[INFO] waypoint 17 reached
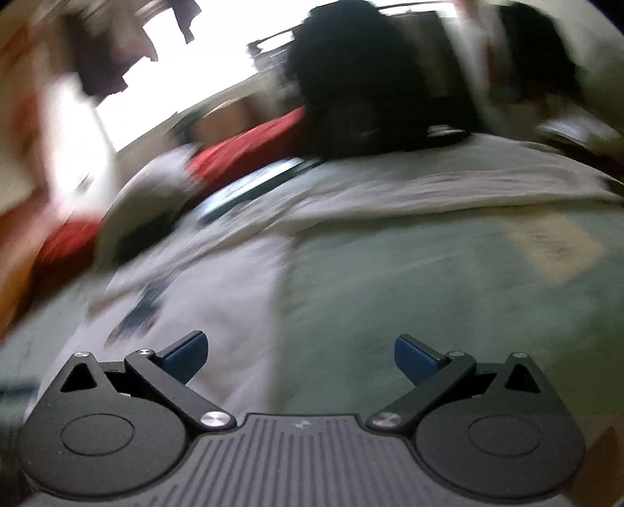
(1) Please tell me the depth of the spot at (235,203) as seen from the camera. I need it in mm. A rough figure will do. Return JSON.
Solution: {"result_mm": 635}
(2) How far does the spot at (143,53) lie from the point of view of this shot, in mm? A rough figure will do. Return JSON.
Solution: {"result_mm": 1360}
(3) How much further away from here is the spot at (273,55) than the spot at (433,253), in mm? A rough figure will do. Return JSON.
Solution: {"result_mm": 1447}
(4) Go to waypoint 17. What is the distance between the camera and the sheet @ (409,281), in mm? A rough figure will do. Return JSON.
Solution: {"result_mm": 220}
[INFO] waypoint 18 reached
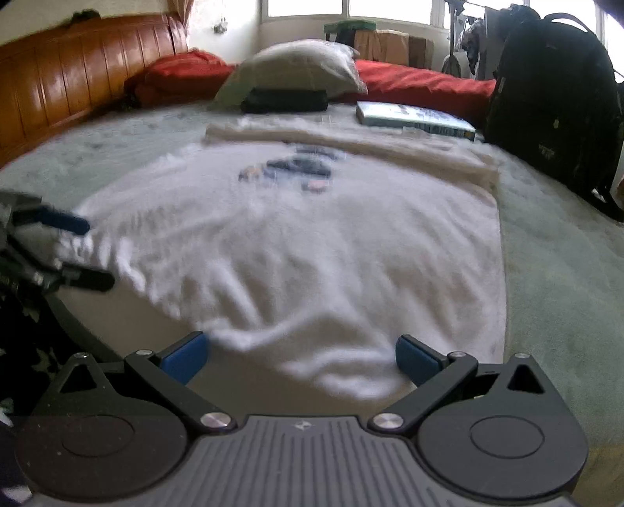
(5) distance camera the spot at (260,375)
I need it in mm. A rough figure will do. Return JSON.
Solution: {"result_mm": 138}
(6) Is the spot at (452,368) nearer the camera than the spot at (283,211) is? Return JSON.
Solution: {"result": true}
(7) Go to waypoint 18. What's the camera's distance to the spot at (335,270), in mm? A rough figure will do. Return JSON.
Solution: {"result_mm": 189}
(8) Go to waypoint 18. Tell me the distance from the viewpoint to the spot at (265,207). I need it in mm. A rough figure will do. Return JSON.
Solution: {"result_mm": 246}
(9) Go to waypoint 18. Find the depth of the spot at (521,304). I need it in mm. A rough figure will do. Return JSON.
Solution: {"result_mm": 171}
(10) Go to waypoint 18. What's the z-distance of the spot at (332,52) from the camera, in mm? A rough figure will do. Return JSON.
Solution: {"result_mm": 758}
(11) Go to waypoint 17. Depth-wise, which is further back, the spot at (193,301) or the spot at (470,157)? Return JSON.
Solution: {"result": "spot at (470,157)"}
